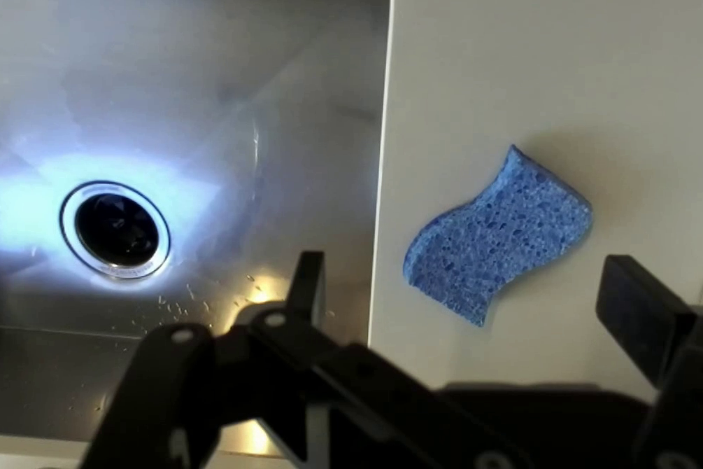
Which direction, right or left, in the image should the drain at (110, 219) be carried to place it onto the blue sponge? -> right
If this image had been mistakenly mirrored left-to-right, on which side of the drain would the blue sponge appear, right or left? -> left
